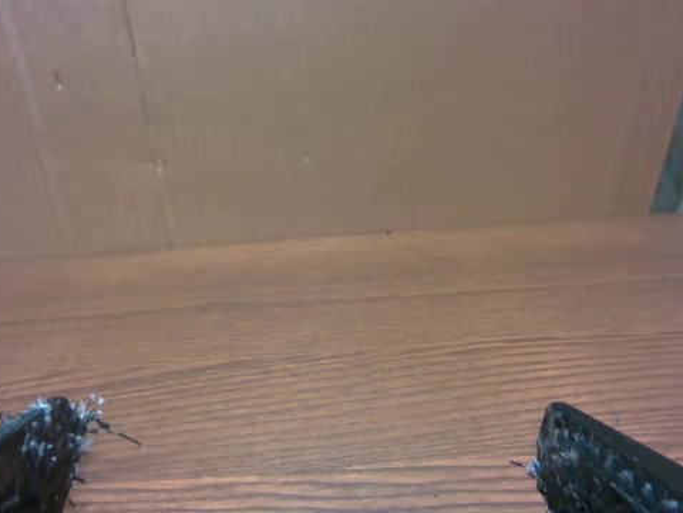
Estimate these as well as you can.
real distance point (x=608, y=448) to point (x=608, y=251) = 558mm
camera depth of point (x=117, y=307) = 494mm
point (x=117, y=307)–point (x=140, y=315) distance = 41mm
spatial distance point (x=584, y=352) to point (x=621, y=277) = 158mm
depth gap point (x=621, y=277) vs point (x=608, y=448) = 432mm
